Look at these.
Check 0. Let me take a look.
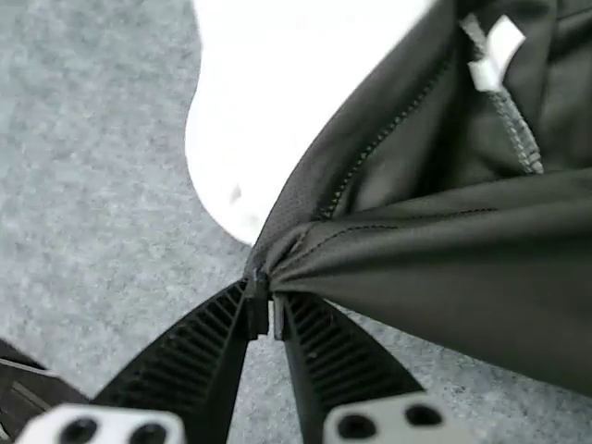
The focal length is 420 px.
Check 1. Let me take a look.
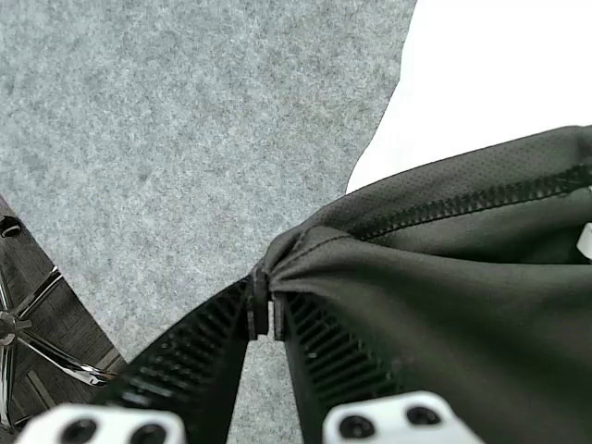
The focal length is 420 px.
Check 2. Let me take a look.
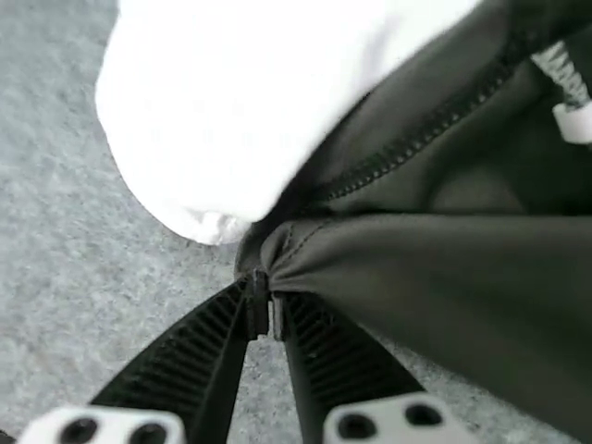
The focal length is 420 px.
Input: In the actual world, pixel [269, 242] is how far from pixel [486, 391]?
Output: About 9.2 centimeters apart.
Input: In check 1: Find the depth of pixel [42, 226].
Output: Roughly 30.1 centimeters from the viewpoint.
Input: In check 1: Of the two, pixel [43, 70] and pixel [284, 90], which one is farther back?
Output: It would be pixel [43, 70].
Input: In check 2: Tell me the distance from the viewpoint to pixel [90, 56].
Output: Its depth is about 14.7 centimeters.
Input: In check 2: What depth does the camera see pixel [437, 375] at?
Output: Its depth is about 14.8 centimeters.
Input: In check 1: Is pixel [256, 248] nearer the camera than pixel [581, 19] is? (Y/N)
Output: N.
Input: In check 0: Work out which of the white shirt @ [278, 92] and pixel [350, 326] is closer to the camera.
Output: Pixel [350, 326], I think.
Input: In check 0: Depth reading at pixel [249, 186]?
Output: The depth is 18.9 centimeters.
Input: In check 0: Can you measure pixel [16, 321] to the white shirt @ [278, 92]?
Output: Around 20.3 centimeters, point to point.
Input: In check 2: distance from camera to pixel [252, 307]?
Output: About 12.0 centimeters.
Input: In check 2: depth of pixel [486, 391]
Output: Roughly 14.6 centimeters from the viewpoint.
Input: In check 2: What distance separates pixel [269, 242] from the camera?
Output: Maybe 13.5 centimeters.
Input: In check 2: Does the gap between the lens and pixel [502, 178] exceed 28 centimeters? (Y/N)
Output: N.
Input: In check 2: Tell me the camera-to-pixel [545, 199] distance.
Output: It's about 13.0 centimeters away.
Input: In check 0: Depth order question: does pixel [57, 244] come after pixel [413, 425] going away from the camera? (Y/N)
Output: Y.
